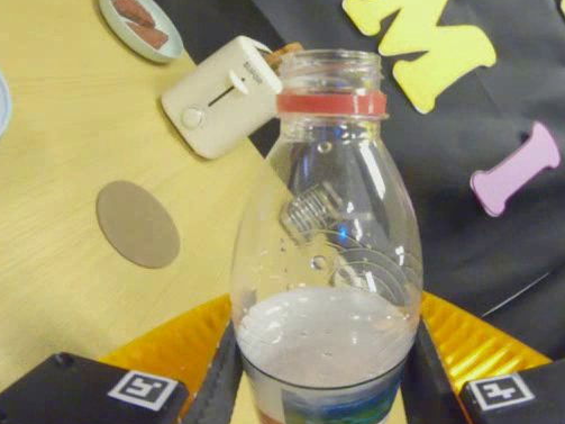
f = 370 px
**Question:** Of the point at (100, 288) and the point at (540, 156), which sits deeper in the scene?
**Answer:** point at (540, 156)

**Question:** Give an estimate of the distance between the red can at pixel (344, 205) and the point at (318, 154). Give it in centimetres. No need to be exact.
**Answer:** No red can in this image

**Question:** Point to a small cream toaster, then give the depth in centimetres.
**Answer:** (219, 97), 44 cm

**Question:** Which is at a greater distance from the camera, the small dish at pixel (140, 20) or the point at (76, 141)?
**Answer:** small dish at pixel (140, 20)

